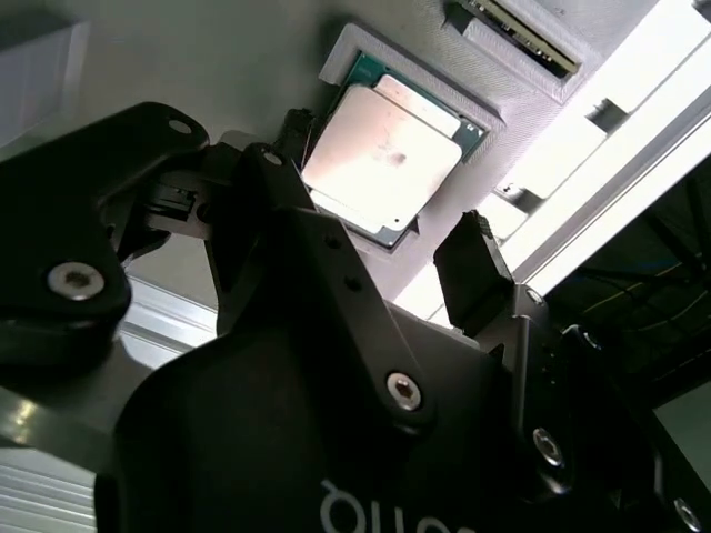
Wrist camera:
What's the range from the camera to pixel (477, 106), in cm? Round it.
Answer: 13 cm
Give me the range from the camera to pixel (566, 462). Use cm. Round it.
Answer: 7 cm
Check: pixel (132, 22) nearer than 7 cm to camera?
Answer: No
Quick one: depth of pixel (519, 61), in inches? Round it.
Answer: 4 in
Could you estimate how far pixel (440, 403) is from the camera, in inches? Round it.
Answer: 3 in
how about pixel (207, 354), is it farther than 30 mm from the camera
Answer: Yes
